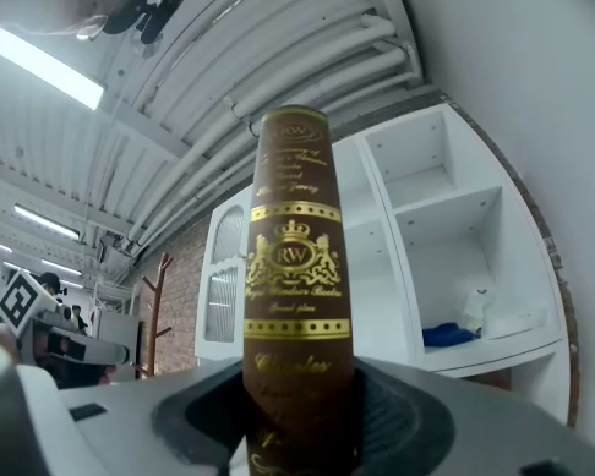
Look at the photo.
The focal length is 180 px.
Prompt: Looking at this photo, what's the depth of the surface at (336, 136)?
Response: 1.129 meters

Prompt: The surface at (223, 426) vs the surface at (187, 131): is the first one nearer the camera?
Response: Yes

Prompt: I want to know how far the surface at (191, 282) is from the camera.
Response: 1.390 meters

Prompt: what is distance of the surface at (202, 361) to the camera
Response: 0.536 meters

